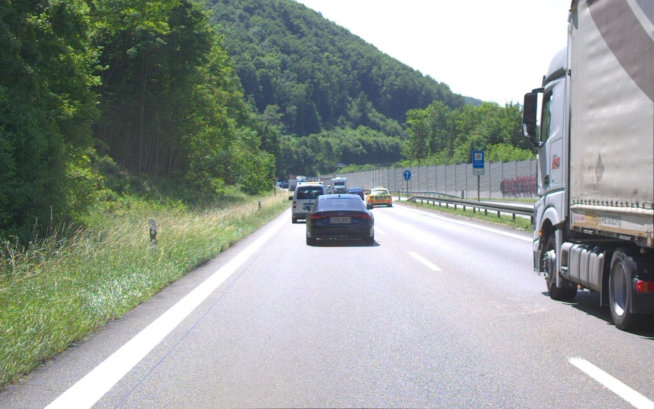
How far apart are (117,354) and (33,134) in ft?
43.3

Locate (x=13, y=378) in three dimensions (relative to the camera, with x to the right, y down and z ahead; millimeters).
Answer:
(-2369, 1343, 8880)

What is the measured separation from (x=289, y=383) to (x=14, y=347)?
2275 mm

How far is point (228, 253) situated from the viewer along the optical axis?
28383 millimetres

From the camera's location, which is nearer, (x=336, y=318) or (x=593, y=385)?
(x=593, y=385)

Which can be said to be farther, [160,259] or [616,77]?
[160,259]

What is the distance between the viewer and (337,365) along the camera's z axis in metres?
10.2

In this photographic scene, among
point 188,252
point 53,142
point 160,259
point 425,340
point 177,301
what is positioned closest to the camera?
point 425,340

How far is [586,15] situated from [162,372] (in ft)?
25.1

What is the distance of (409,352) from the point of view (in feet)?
36.0

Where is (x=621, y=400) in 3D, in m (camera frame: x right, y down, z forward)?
(2.16, 1.45, 8.52)

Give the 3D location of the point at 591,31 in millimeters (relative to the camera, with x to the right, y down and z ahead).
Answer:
(3348, -2102, 14645)

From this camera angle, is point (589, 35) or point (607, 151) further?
point (589, 35)

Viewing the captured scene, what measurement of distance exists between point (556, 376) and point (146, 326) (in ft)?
17.3

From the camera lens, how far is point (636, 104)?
12.2 m

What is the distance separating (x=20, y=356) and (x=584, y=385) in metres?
4.55

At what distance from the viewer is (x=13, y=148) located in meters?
20.9

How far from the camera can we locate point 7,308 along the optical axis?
1025cm

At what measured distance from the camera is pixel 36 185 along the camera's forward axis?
23.8m

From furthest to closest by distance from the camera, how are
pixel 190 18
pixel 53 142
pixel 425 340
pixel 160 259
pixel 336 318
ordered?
1. pixel 190 18
2. pixel 53 142
3. pixel 160 259
4. pixel 336 318
5. pixel 425 340

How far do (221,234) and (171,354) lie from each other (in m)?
18.3

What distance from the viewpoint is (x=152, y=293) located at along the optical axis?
16.3 meters

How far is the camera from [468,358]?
10.6 m
